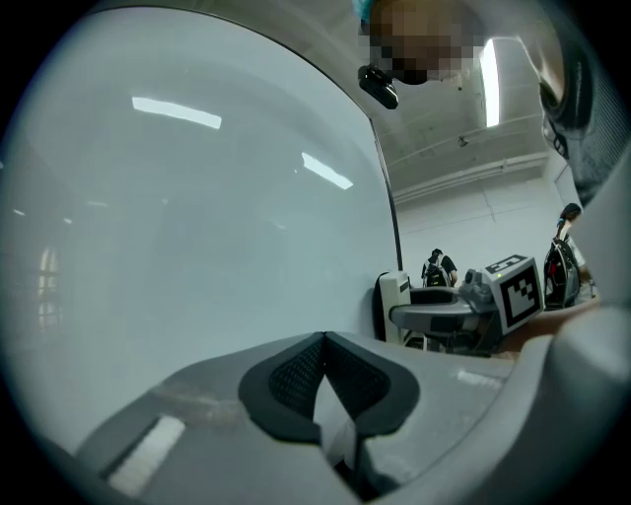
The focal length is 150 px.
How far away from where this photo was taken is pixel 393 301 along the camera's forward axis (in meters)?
0.186

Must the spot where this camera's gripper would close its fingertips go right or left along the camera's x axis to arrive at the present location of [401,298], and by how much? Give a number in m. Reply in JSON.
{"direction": "right", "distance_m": 0.113}

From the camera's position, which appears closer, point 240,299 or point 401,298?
point 240,299

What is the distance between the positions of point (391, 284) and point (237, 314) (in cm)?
18.3

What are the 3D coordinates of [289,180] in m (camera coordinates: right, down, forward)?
(-0.031, -0.084, 0.156)

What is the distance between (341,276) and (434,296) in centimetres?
16.7

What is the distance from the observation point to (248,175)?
127mm

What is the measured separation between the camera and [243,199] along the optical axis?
0.121m

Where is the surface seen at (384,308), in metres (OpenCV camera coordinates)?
(0.094, 0.075, 0.192)

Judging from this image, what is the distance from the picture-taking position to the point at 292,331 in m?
0.132

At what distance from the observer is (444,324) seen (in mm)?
138

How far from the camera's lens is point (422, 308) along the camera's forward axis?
0.521 feet

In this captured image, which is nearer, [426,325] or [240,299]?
[240,299]

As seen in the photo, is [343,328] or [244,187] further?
[343,328]

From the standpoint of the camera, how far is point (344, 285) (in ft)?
0.613

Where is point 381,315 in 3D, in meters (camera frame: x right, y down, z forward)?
(0.106, 0.099, 0.225)

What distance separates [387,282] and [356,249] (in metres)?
0.065

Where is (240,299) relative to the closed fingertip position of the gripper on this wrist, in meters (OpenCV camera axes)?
(-0.069, -0.018, -0.001)

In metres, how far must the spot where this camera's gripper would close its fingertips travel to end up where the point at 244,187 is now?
0.138

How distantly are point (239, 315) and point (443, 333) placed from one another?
0.225 meters

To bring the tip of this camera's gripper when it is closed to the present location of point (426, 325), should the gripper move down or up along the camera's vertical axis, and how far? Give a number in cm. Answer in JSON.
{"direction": "down", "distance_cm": 3.5}

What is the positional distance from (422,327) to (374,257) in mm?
130

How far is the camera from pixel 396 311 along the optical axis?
6.77 inches

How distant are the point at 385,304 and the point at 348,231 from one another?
0.381 ft

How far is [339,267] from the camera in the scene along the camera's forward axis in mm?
186
